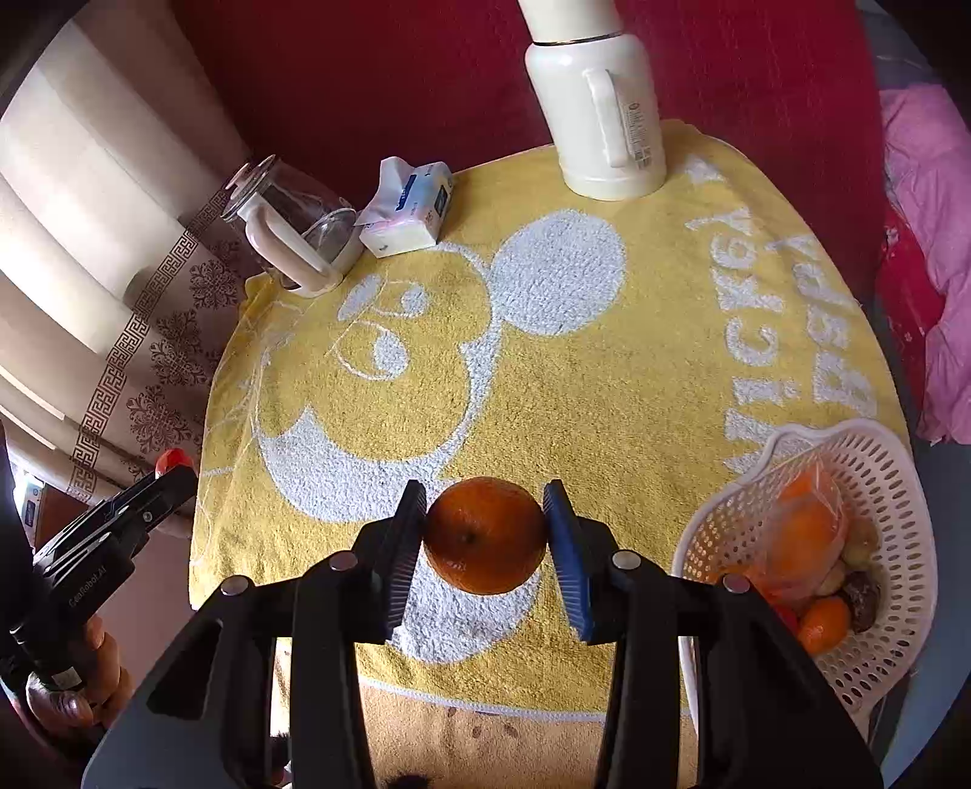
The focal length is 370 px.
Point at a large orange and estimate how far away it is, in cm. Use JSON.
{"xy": [487, 527], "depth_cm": 10.1}
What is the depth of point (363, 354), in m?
0.38
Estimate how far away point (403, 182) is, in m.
0.41
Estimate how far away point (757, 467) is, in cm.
14.2
